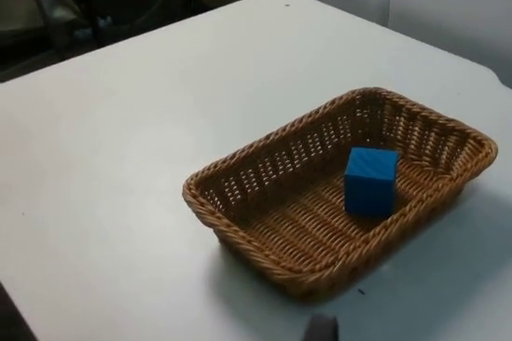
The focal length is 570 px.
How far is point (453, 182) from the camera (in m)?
0.564
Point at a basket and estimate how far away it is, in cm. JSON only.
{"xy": [253, 242], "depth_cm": 49.3}
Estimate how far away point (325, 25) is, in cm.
100.2
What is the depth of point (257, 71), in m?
0.876
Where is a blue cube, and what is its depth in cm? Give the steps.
Position in the image: (372, 183)
Endpoints: (367, 217), (372, 148)
Apparent size = √((372 - 367)² + (217 - 148)²) = 69 px
Physical size ≈ 7.3 cm
Depth = focal length × physical size / apparent size = 570 × 7.3 / 69 = 60.3 cm
